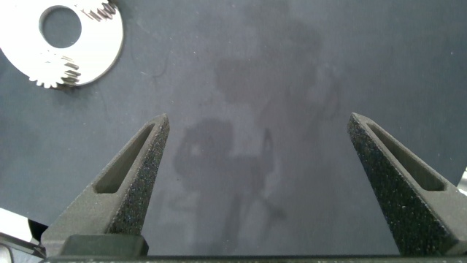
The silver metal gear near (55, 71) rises 1.3 inches from the table.
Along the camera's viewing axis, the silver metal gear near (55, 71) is 10.2 inches out.
